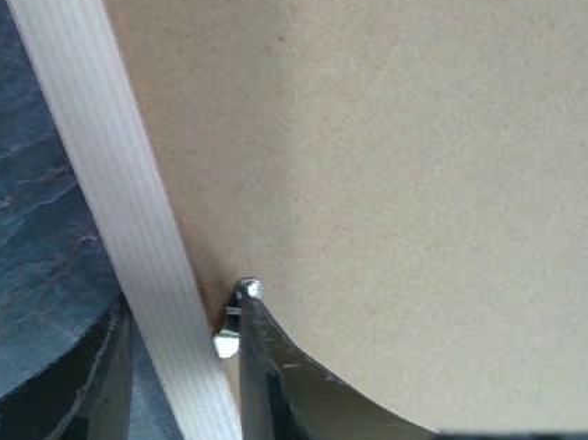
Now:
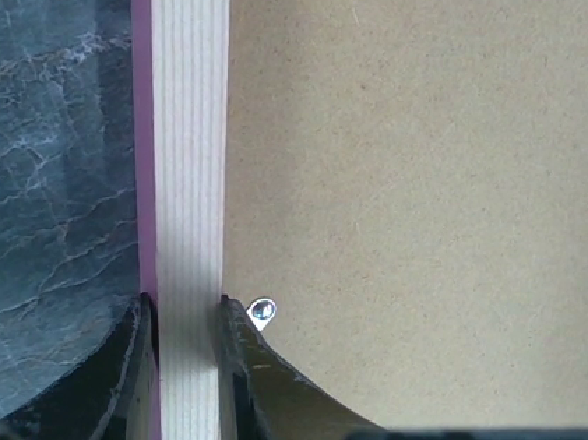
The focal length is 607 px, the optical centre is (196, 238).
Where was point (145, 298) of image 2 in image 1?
moved
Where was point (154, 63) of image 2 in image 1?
out of view
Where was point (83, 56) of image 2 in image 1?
out of view
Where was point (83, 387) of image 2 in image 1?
on the gripper
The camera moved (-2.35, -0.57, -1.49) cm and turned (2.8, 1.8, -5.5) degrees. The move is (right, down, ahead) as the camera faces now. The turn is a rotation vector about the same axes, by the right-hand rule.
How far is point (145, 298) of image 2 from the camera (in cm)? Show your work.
Match in image 1: it moved, so can't triangulate
Estimated depth ≈ 14.3 cm
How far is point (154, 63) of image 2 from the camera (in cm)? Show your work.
Match in image 1: out of view, so can't triangulate
Estimated depth ≈ 12.4 cm
